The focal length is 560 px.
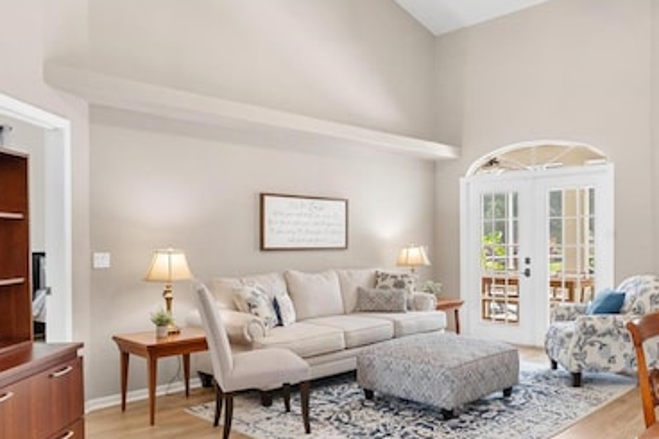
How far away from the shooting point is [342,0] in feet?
20.9

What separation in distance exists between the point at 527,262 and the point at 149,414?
14.3 feet

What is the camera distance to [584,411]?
3828mm

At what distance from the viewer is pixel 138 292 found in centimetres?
482

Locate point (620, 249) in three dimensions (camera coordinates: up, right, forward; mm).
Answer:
(-316, 3034, 5508)

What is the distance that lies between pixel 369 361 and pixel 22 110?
2.83m

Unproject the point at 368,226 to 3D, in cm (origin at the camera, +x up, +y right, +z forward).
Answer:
(-9, 47, 658)

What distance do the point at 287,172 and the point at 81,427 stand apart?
335 cm

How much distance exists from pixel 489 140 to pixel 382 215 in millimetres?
1594

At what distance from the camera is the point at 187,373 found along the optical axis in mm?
4667

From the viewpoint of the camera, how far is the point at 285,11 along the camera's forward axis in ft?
19.2

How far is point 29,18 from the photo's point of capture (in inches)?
156

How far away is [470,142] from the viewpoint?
6.91 meters

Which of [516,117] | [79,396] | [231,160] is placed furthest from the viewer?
[516,117]

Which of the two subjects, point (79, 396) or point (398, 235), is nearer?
point (79, 396)

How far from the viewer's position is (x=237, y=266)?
5.45 meters

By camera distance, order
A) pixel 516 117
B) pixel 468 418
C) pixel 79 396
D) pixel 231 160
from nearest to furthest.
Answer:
pixel 79 396, pixel 468 418, pixel 231 160, pixel 516 117

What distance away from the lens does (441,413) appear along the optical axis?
3.85m

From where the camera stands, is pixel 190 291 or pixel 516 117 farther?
pixel 516 117

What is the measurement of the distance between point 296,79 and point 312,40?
509 millimetres

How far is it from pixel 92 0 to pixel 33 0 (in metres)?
0.64

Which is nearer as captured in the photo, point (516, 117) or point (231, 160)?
point (231, 160)

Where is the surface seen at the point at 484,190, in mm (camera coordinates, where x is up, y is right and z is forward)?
(350, 1931, 6805)
